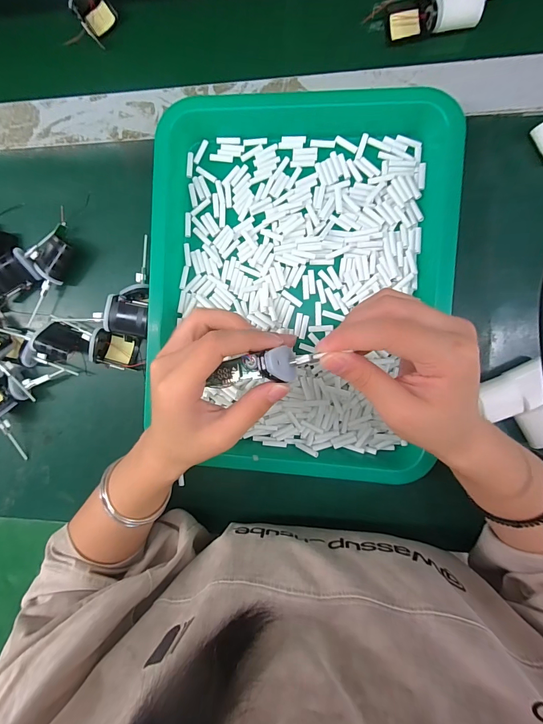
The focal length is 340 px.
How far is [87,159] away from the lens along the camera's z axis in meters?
0.32

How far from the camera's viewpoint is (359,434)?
1.056ft

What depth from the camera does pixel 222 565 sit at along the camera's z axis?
9.96 inches

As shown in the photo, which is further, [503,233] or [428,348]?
[503,233]

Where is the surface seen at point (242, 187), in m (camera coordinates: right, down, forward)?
(-0.031, -0.168, 0.317)

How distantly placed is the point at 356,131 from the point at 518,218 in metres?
0.16

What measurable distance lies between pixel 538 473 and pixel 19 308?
1.575ft

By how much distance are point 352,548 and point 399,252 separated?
0.25 metres

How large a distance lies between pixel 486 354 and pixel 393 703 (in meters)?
0.27

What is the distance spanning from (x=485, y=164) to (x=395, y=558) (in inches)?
13.23

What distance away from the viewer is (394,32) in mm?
319

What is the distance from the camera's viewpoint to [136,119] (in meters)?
0.32

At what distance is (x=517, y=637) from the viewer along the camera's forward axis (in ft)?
0.76

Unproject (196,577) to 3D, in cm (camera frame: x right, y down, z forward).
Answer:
(-6.0, 16.3, 26.0)

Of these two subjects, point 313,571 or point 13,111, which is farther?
point 13,111

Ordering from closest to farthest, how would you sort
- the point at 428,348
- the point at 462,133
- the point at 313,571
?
1. the point at 428,348
2. the point at 313,571
3. the point at 462,133

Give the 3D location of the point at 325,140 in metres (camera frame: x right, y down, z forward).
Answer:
(0.047, -0.205, 0.311)

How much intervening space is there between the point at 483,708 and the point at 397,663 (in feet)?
0.13

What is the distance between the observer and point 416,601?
23.2cm

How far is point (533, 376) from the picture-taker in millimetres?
322

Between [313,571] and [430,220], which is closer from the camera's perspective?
[313,571]

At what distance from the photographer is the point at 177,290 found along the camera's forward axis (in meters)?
0.32

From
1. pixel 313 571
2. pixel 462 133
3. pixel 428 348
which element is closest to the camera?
pixel 428 348
